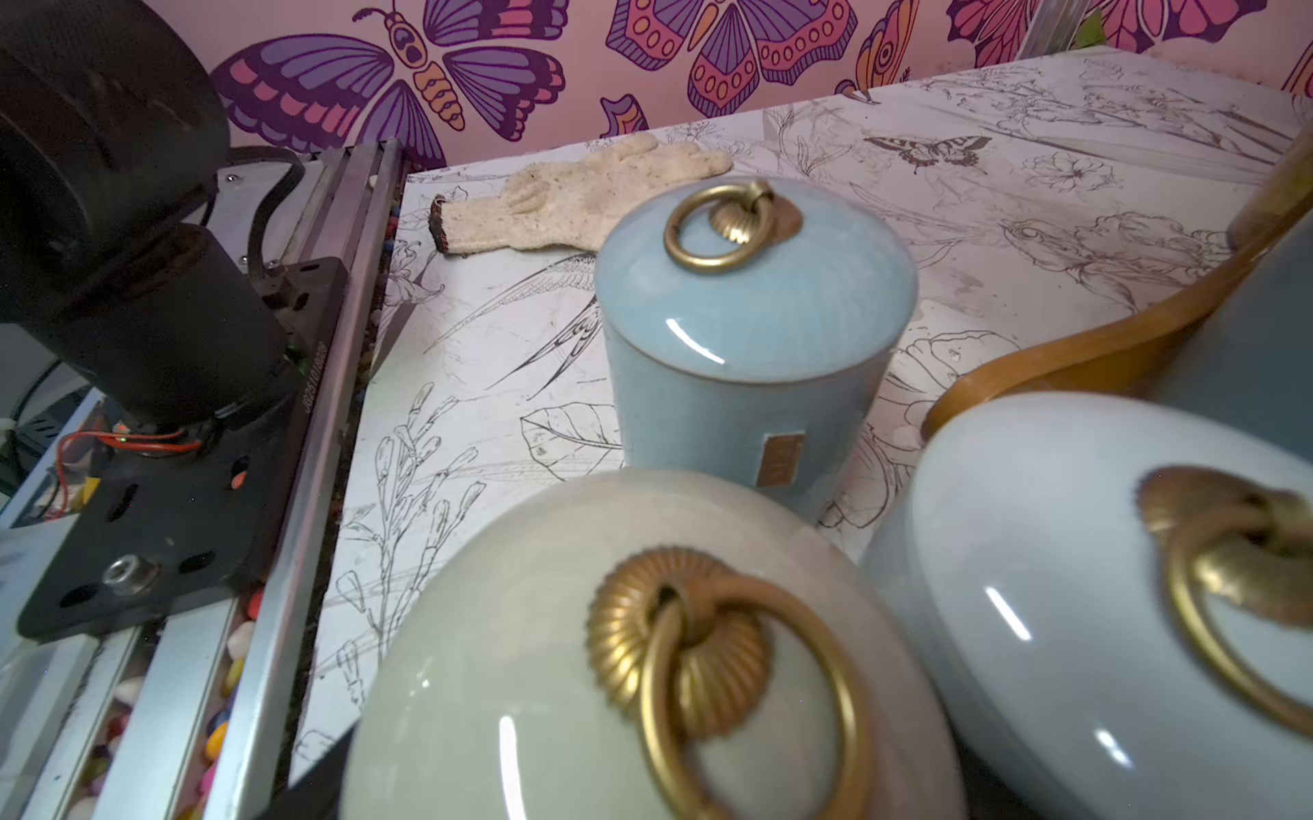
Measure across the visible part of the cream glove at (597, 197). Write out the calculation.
Real span: about 22.3 cm
Endpoints: (437, 245), (729, 159)
Span in pixels = sqrt((729 - 437)^2 + (245 - 159)^2) = 304 px
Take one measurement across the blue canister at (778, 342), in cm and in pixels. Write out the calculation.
Real span: about 7.0 cm
Endpoints: (596, 285), (883, 376)
Span in pixels = sqrt((883 - 596)^2 + (376 - 285)^2) = 301 px
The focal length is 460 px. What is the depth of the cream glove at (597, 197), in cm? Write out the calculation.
Depth = focal length * real span / span in pixels = 460 * 22.3 / 304 = 33.7 cm
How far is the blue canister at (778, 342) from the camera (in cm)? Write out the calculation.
Depth = focal length * real span / span in pixels = 460 * 7.0 / 301 = 10.7 cm
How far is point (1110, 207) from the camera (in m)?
0.283
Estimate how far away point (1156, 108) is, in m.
0.369
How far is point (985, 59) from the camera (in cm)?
54.8
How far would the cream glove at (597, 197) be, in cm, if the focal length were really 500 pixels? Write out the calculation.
Depth = focal length * real span / span in pixels = 500 * 22.3 / 304 = 36.7 cm
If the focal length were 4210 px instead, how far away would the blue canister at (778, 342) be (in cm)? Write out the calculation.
Depth = focal length * real span / span in pixels = 4210 * 7.0 / 301 = 97.9 cm
